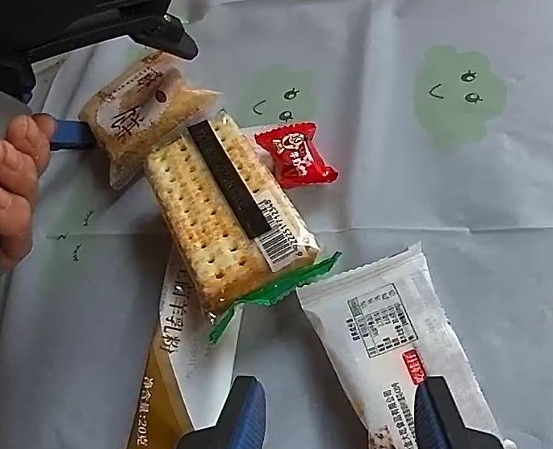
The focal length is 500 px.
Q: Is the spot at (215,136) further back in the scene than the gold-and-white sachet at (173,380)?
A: yes
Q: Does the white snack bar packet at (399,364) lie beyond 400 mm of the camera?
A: no
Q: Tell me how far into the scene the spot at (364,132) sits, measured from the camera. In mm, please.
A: 223 mm
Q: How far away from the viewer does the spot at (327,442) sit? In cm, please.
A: 16.3 cm
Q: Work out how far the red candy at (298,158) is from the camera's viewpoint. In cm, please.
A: 21.4 cm
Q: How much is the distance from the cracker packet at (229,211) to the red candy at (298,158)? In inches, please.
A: 1.6 in
